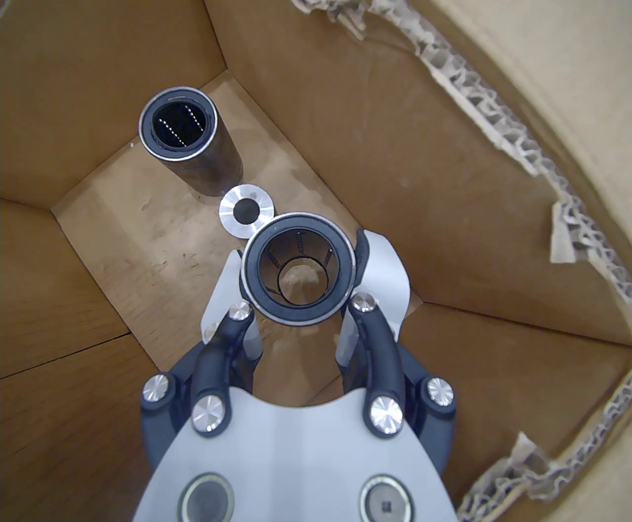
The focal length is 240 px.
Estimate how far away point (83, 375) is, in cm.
14.0
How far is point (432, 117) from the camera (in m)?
0.078
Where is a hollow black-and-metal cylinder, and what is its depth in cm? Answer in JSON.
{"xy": [183, 131], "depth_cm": 16.5}
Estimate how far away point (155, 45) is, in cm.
16.1
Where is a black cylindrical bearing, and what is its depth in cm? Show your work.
Position in the image: (293, 238)
Edge pixels: (242, 258), (354, 279)
Apparent span = sqrt((354 - 242)^2 + (279 - 258)^2) = 114 px
True span: about 4.8 cm
Depth = focal length * true span / apparent span = 240 * 4.8 / 114 = 10.1 cm
